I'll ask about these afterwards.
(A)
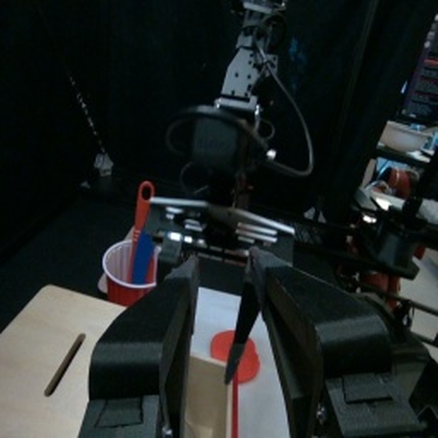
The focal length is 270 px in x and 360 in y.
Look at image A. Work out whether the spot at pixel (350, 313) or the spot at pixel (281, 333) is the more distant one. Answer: The spot at pixel (281, 333)
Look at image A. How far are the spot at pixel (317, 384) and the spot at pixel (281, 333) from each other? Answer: 0.04 m
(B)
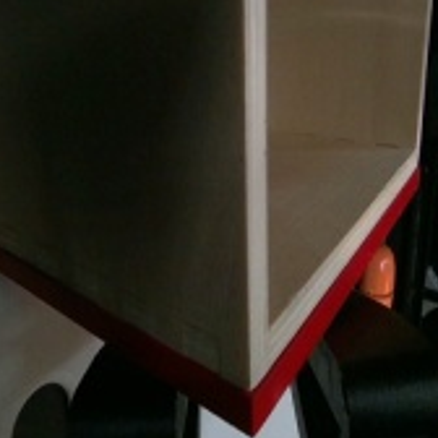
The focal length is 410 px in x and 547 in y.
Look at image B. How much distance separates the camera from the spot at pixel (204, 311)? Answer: 0.06 m
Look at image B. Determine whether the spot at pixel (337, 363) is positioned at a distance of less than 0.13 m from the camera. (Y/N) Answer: Y
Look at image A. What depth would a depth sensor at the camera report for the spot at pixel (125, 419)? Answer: 0.07 m
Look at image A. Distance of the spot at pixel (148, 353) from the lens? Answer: 0.07 m
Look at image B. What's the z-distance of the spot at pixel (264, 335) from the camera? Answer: 0.06 m
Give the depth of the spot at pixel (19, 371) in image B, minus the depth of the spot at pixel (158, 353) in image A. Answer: 0.05 m
